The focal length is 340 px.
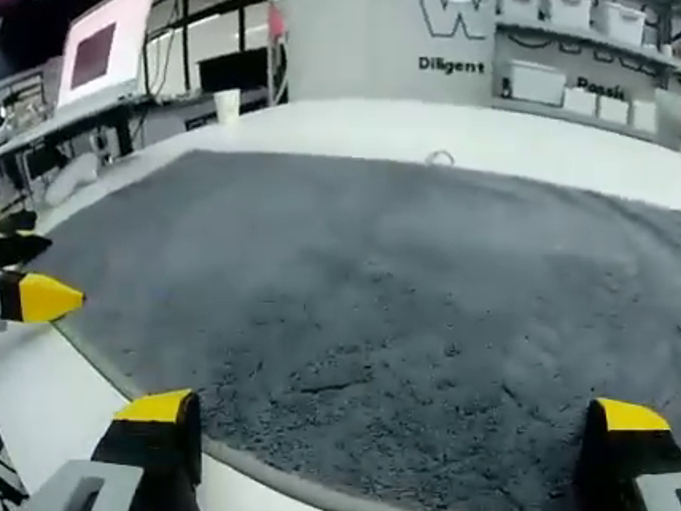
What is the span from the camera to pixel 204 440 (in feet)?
0.350

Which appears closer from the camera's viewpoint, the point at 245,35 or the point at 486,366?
the point at 486,366

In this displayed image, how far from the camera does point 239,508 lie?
0.277 ft

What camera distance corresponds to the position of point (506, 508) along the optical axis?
0.074 m

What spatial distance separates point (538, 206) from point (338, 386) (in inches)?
9.49

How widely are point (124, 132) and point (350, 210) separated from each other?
2.196 ft

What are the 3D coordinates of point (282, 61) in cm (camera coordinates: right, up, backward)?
(-52.4, 159.3, -242.8)

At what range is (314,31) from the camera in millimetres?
2396

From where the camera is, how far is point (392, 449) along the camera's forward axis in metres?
0.101

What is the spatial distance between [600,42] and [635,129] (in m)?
0.664

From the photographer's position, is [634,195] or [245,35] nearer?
[634,195]

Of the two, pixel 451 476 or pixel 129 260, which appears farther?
pixel 129 260

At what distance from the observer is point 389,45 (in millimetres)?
2333

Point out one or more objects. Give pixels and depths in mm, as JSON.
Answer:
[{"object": "paper cup", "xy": [226, 105], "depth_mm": 773}]

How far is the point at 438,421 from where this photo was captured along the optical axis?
108 mm

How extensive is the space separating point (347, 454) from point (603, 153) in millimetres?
679

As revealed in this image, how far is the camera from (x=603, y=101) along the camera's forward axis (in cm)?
158.7

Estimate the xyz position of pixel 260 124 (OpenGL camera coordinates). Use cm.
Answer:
(-19.0, 29.5, -71.5)
